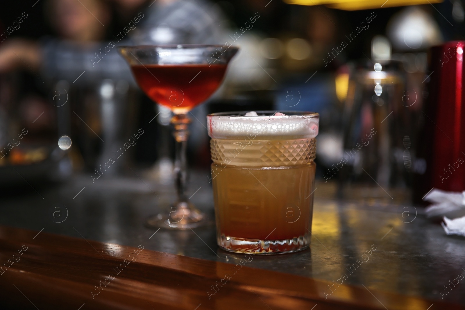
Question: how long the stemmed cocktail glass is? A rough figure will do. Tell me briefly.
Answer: Around 16 cm long.

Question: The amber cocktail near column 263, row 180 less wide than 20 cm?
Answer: Yes

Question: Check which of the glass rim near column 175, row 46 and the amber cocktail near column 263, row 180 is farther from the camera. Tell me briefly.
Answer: The farther one is the glass rim.

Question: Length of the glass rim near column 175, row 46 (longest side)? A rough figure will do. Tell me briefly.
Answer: around 10 cm

